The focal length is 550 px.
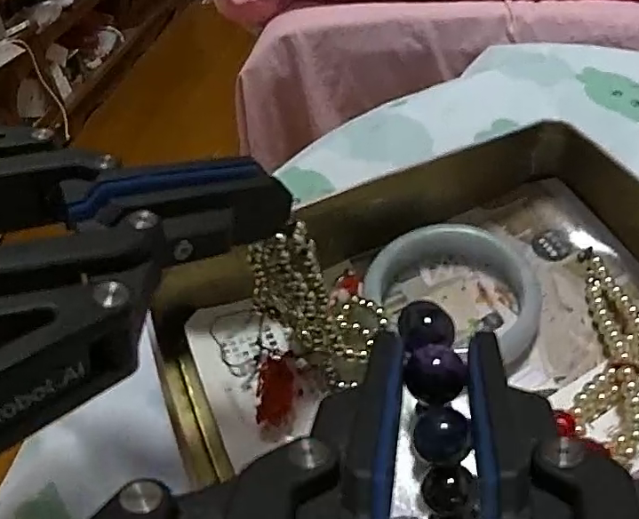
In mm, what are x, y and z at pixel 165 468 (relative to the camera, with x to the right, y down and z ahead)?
(-62, 80, 194)

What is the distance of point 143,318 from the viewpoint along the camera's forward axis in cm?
10.5

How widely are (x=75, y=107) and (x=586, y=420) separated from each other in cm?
179.1

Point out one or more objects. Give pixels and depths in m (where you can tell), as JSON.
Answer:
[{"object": "gold bead chain", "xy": [300, 299]}, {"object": "red tassel", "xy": [275, 386], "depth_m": 0.203}, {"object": "pale jade bangle", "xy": [457, 250]}]

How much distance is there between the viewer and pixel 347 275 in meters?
0.237

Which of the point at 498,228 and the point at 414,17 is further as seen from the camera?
the point at 414,17

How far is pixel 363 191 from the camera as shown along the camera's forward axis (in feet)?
0.710

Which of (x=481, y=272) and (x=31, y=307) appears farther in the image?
(x=481, y=272)

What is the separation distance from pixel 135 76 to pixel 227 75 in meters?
0.410

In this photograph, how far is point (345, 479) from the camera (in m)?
0.079

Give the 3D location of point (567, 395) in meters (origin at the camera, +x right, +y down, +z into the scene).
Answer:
(0.091, 0.053, 0.186)

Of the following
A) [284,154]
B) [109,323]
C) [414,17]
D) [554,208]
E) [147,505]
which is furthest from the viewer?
[284,154]

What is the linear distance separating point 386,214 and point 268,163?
735 millimetres

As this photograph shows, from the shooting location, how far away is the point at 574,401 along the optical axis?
0.600 feet

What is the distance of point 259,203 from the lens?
5.78 inches

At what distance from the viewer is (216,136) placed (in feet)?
4.876

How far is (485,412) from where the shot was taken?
0.090 metres

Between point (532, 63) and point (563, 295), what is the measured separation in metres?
0.193
